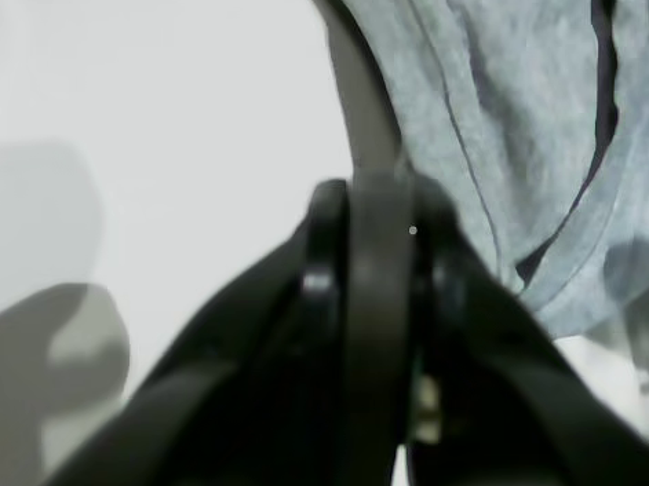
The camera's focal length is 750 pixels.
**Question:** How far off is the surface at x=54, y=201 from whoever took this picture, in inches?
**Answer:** Roughly 7.3in.

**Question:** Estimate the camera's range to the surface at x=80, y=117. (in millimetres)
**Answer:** Roughly 191mm.

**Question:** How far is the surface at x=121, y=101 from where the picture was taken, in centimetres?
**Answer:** Roughly 19.8cm.

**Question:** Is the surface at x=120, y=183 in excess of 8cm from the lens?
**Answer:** Yes.

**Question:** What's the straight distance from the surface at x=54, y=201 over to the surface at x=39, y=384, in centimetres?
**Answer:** Roughly 4.4cm.

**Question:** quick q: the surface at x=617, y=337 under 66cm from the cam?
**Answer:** Yes.

